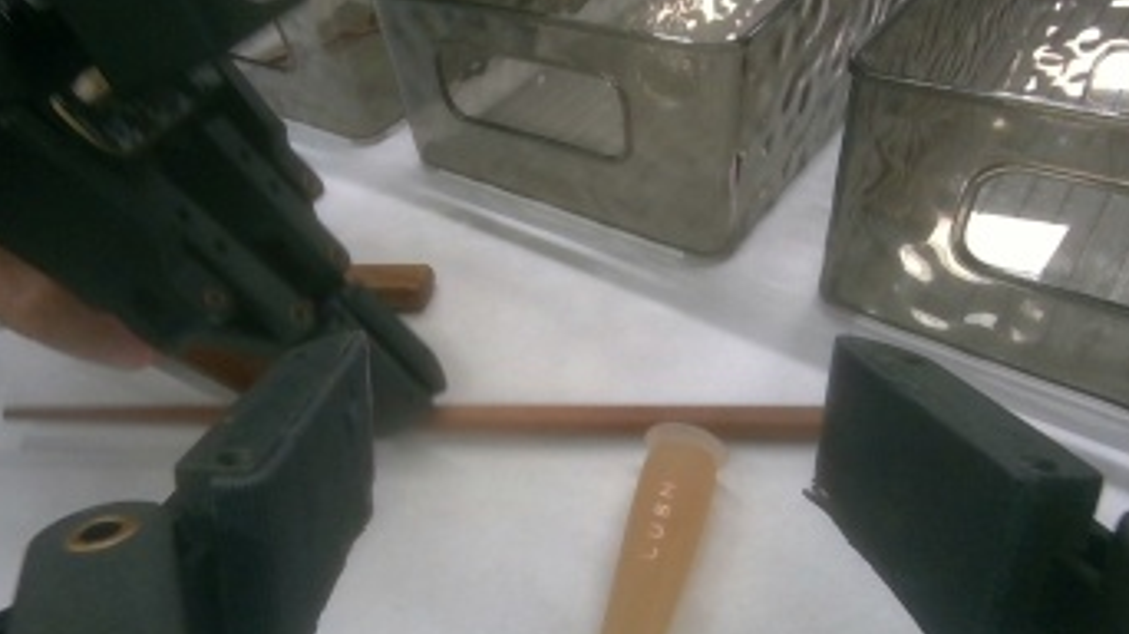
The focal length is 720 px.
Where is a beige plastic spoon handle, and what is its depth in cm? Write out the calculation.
Position in the image: (675, 490)
Edges: (618, 570), (682, 587)
Apparent size = sqrt((682 - 618)^2 + (587 - 570)^2) = 66 px
Real size: about 1.5 cm
Distance = focal length * real size / apparent size = 720 * 1.5 / 66 = 16.4 cm
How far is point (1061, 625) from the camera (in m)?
0.065
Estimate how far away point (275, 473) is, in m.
0.068
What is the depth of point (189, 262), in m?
0.153
